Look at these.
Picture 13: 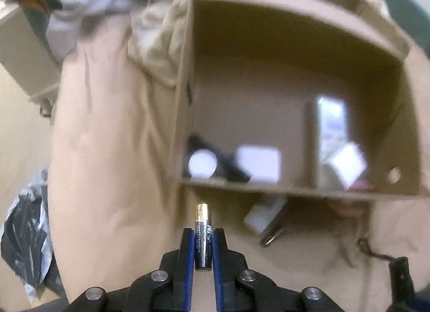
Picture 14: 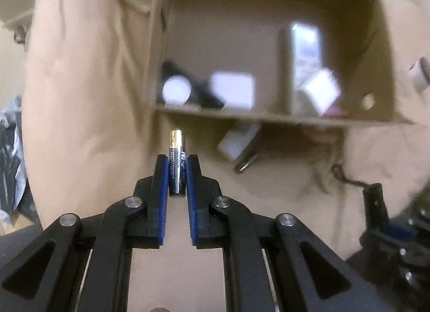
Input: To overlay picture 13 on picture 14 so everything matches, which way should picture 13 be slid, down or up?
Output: up
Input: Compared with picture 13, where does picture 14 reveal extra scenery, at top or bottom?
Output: bottom
